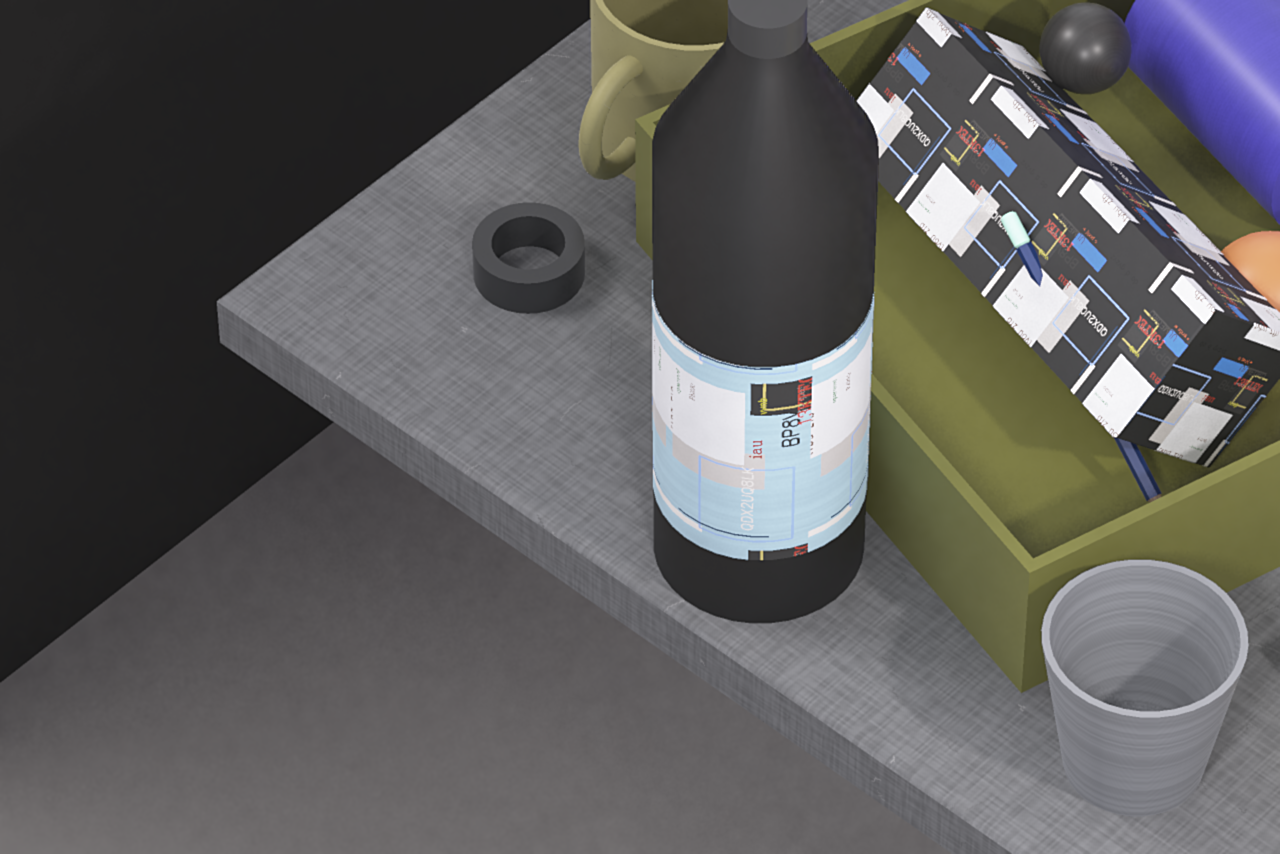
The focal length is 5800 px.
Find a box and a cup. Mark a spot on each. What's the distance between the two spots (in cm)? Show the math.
Box: at (1090, 232), depth: about 240.6 cm
Cup: at (1140, 681), depth: about 234.2 cm
Difference across the image: about 18.4 cm
Depth difference = 240.6 - 234.2 = 6.4 cm
Straight-line distance = sqrt(difference across the image^2 + depth difference^2) = sqrt(18.4^2 + 6.4^2) = 19.5 cm
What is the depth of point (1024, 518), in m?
2.42
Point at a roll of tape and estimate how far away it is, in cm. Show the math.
Position in the image: (528, 282)
Edges: (473, 258), (584, 258)
Apparent span = 584 - 473 = 111 px
Physical span: about 4.8 cm
Depth = focal length * physical span / apparent span = 5800 * 4.8 / 111 = 250.8 cm
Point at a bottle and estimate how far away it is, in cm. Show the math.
Position in the image: (762, 324)
Edges: (652, 312), (873, 312)
Apparent span = 873 - 652 = 221 px
Physical span: about 8.7 cm
Depth = focal length * physical span / apparent span = 5800 * 8.7 / 221 = 228.3 cm
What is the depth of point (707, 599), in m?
2.38
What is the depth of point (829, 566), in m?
2.38
